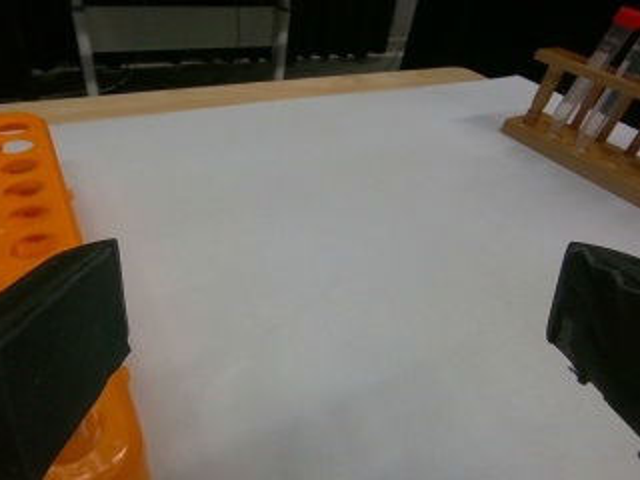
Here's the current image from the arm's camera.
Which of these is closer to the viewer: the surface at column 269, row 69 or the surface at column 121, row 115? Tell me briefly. The surface at column 121, row 115, it seems.
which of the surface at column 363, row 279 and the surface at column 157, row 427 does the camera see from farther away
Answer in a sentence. The surface at column 363, row 279, it's more distant.
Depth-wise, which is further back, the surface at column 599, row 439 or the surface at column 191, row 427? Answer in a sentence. The surface at column 599, row 439 is the farther one.
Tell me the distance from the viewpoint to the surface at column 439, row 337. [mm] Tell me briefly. 239 mm or so.
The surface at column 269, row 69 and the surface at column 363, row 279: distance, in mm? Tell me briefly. Best guess: 2174 mm.
